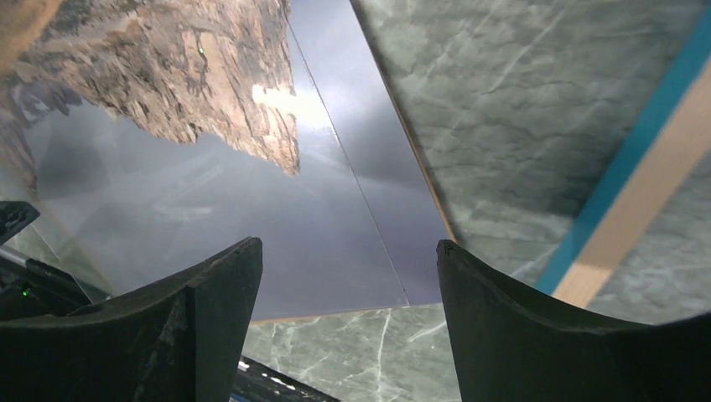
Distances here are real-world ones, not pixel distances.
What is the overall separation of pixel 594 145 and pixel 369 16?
0.105 meters

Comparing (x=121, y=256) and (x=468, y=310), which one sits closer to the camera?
(x=468, y=310)

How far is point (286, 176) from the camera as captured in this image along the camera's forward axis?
0.198m

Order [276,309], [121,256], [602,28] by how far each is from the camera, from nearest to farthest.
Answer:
[602,28] < [276,309] < [121,256]

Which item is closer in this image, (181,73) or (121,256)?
(181,73)

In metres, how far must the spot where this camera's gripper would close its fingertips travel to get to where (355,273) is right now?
0.075

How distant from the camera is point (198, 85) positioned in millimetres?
186

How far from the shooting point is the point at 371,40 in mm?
152

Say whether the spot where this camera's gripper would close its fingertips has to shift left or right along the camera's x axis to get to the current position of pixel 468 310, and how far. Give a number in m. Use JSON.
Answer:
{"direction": "right", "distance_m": 0.036}

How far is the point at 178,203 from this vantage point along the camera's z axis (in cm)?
23.8

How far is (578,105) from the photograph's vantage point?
14.0cm

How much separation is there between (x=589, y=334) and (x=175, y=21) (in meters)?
0.201

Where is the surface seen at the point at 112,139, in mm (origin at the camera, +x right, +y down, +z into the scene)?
(-157, -38, 227)

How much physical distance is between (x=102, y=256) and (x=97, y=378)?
0.987ft

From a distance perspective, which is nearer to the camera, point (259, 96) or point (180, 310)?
point (180, 310)

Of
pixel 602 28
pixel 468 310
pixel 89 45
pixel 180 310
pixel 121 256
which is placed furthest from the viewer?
pixel 121 256

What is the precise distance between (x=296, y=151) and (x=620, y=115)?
142 millimetres

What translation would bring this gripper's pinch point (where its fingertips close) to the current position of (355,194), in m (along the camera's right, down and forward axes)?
(0.002, -0.021, 0.041)

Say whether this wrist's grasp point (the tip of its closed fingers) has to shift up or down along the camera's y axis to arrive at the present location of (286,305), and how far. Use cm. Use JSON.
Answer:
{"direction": "down", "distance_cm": 5.6}

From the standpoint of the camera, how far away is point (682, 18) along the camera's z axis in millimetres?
118

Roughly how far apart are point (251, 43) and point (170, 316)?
0.428ft

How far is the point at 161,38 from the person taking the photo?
0.179 metres

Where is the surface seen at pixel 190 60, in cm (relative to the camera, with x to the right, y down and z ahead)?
(-8.5, -6.9, 18.0)

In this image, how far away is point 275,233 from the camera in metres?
0.222

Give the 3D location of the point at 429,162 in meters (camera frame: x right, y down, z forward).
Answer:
(0.032, -0.018, 0.171)

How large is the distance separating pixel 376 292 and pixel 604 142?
0.466 ft

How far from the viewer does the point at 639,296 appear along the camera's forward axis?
0.171 meters
